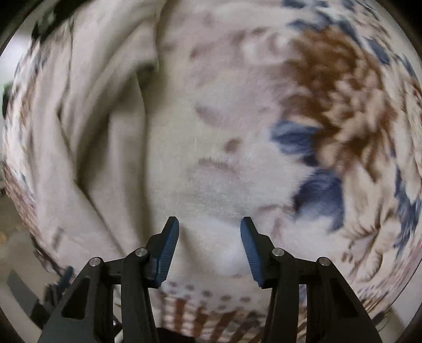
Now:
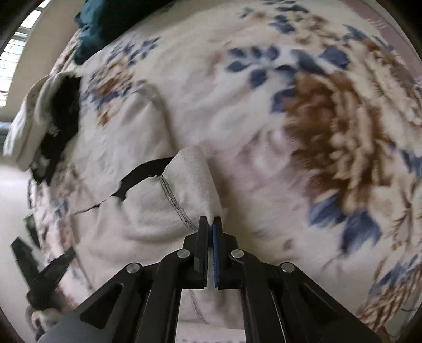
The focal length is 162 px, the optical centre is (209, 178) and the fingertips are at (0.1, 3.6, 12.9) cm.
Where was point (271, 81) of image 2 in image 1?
[304, 11]
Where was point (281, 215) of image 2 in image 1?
[243, 106]
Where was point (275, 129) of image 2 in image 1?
[284, 35]
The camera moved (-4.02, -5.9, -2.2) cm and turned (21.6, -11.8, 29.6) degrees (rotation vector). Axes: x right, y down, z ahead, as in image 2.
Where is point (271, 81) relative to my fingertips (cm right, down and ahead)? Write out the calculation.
In image 1: (304, 11)
Lens distortion: too large to triangulate
Estimated depth ≈ 14.7 cm
Right of the camera ≈ 6.8 cm
Down from the camera ≈ -10.8 cm
From the fingertips = (right, down, depth) − fingertips = (6.8, -10.8, 14.7) − (0.1, 3.6, 12.9) = (6.7, -14.4, 1.8) cm
Would closing now pinch that exact spot? no
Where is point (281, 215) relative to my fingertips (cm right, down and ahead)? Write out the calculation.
In image 1: (243, 106)
Lens distortion: too large to triangulate
Estimated depth ≈ 14.2 cm
Right of the camera ≈ 6.9 cm
Down from the camera ≈ 3.6 cm
From the fingertips = (right, down, depth) − fingertips = (6.9, 3.6, 14.2) − (0.1, 3.6, 12.9) = (6.8, 0.0, 1.3) cm
Would closing now pinch that exact spot? no
